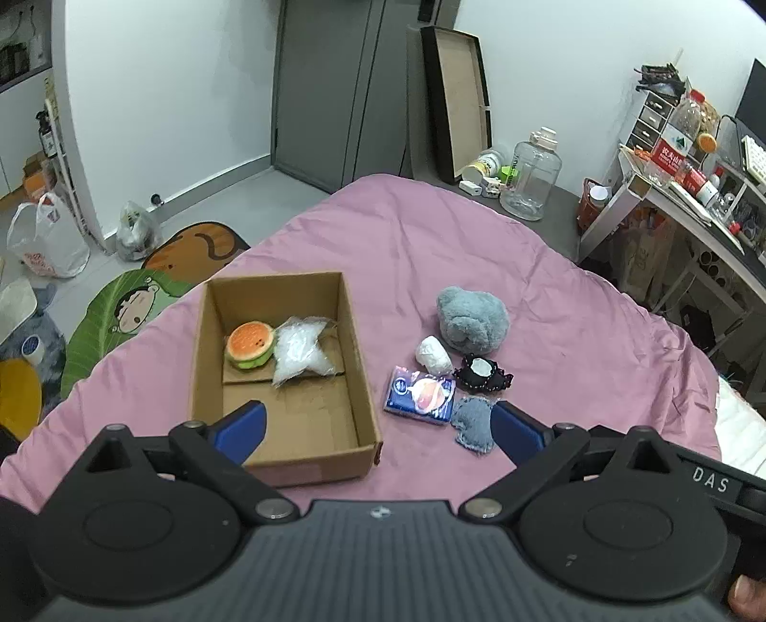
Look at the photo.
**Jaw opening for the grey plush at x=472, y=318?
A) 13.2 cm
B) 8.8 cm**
B

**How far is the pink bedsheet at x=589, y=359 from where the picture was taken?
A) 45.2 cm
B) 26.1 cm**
A

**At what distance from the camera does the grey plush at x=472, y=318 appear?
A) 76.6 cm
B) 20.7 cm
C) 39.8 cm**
C

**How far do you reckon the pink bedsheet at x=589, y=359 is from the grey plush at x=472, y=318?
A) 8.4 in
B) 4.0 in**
A

